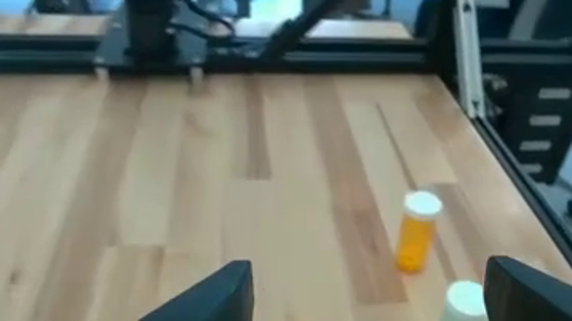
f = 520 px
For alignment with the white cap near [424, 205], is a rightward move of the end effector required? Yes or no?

Yes

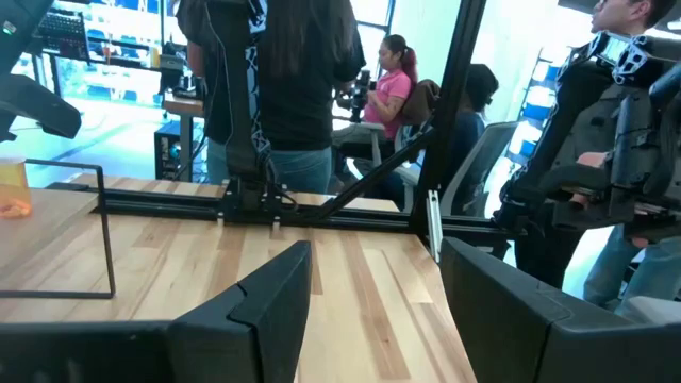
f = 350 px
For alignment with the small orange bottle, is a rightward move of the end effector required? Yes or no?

No

